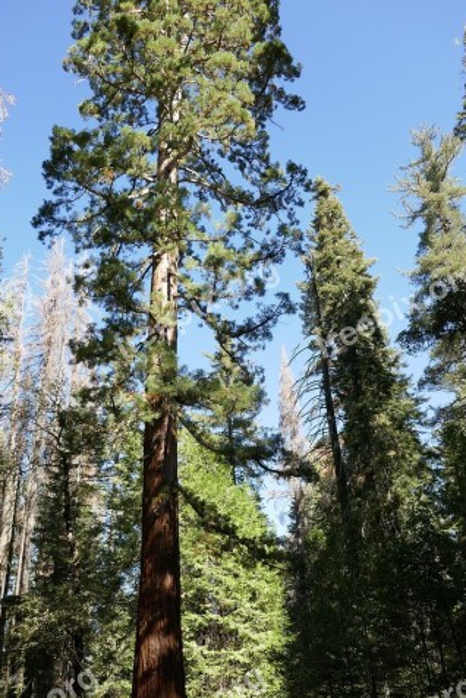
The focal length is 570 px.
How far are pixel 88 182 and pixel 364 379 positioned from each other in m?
13.5

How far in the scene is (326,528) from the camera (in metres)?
21.3

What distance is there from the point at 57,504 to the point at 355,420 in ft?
32.1

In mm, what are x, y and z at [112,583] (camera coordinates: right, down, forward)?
(-3064, 5941, 14220)

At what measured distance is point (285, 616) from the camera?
58.0 feet

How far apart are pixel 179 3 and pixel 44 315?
1967 cm

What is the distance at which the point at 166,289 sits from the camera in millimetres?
8087

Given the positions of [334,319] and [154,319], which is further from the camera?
[334,319]

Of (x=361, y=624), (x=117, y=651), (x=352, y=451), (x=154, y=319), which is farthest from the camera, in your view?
(x=352, y=451)

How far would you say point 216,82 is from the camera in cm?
837

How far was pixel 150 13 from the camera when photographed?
843 centimetres

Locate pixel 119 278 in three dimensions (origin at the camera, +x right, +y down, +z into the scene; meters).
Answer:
(-1.51, -0.93, 7.51)

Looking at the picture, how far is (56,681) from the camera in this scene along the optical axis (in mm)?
21097

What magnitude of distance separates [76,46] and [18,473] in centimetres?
1531

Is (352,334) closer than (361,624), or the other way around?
(361,624)

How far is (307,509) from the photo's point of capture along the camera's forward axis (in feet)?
101

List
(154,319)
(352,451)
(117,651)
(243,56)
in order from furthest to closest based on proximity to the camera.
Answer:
(352,451), (117,651), (243,56), (154,319)

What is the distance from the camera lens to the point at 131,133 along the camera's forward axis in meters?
7.69

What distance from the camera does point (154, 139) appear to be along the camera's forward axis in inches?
303

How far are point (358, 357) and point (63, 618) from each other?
12.2m

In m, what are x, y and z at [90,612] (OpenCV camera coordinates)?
(-3.58, 6.61, 14.04)

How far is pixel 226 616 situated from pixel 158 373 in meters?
10.8
